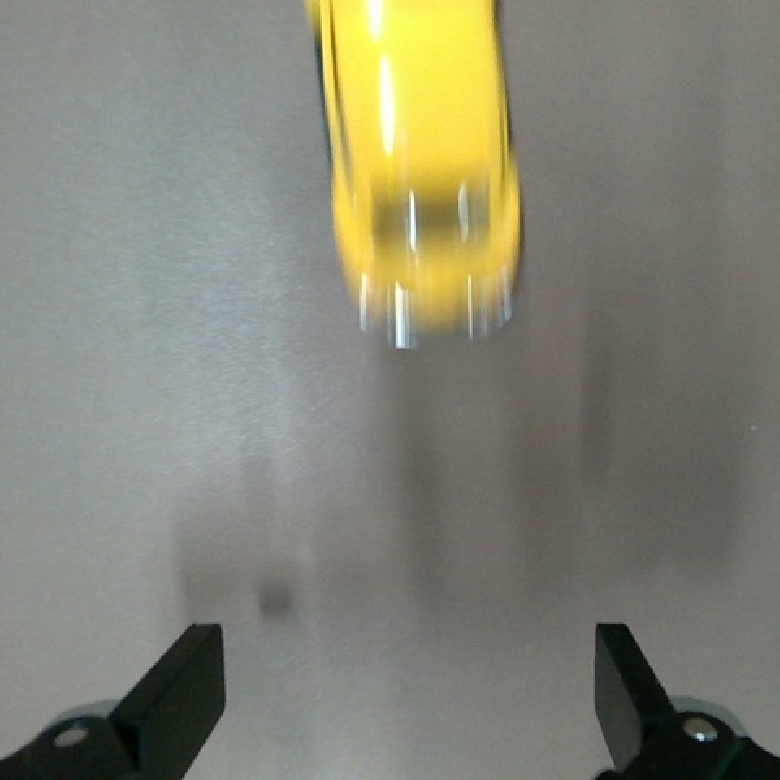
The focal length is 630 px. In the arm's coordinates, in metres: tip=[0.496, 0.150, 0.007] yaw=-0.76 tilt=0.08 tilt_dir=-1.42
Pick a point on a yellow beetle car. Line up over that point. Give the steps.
Yellow beetle car: at (415, 88)
Spot straight below the gripper: (410, 606)
Offset right in the picture ≈ 0.005 m
Offset up in the picture ≈ 0.129 m
Picture right, in the arm's axes = (cos(yaw), sin(yaw)) = (cos(-0.76), sin(-0.76)) = (0.725, -0.689)
Picture up, in the arm's axes = (-sin(yaw), cos(yaw)) = (0.689, 0.725)
Move = offset right * picture right + offset up * picture up = 0.005 * (0.725, -0.689) + 0.129 * (0.689, 0.725) = (0.093, 0.090) m
Target = tip + move = (0.496, 0.150) + (0.093, 0.090) = (0.589, 0.240) m
Length of the move = sqrt(0.093^2 + 0.090^2) = 0.129 m
Lined up before moving (within 0.02 m)? 0.129 >= 0.02, so no
